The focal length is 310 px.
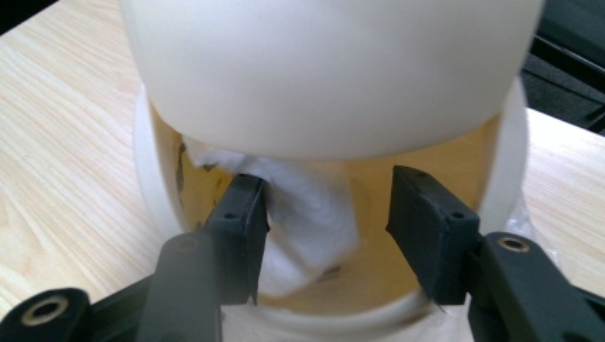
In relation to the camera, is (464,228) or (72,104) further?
(72,104)

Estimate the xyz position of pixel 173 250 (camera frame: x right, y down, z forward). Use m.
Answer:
(-0.027, 0.017, 0.065)

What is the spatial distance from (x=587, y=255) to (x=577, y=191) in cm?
5.4

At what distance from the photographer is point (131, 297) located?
0.199 ft

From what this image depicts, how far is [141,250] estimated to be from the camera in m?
0.24

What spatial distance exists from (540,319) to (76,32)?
495 mm

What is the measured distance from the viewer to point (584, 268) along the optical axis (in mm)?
222

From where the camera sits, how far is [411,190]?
8.8 cm

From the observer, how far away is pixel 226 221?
72 mm

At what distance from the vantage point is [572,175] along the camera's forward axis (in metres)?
0.26

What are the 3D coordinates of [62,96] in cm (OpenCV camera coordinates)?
(-25.5, -7.9, 32.7)

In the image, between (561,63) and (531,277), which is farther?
(561,63)

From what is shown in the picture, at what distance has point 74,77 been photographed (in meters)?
0.34

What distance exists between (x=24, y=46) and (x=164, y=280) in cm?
47.0

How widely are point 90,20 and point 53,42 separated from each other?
50 mm

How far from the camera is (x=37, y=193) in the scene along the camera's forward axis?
272 millimetres

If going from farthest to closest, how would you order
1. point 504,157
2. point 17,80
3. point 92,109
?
1. point 17,80
2. point 92,109
3. point 504,157

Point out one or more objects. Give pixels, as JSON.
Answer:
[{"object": "crumpled white cloth", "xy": [307, 214]}, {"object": "tilted bucket", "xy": [328, 79]}]
